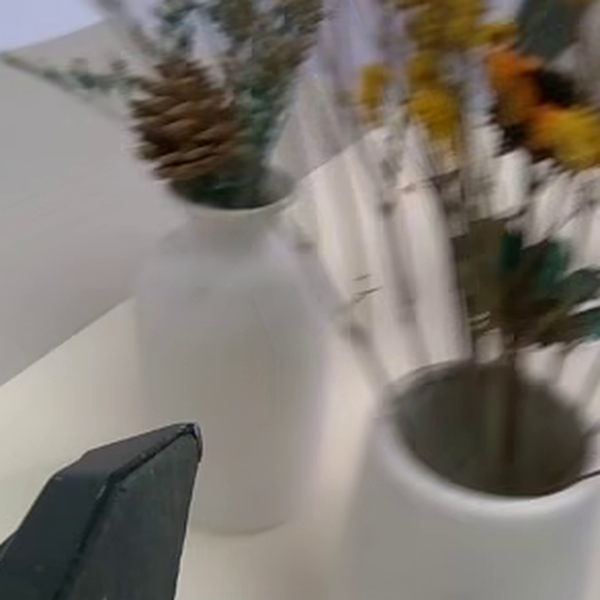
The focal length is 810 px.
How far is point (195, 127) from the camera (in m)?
0.260
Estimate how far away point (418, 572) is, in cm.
19.6
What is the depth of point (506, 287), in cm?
18.8
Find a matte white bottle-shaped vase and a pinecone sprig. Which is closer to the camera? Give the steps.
Matte white bottle-shaped vase: at (230, 322), depth ≈ 28.5 cm
Pinecone sprig: at (185, 119), depth ≈ 25.9 cm
Depths: 25.9 < 28.5
Closer: pinecone sprig
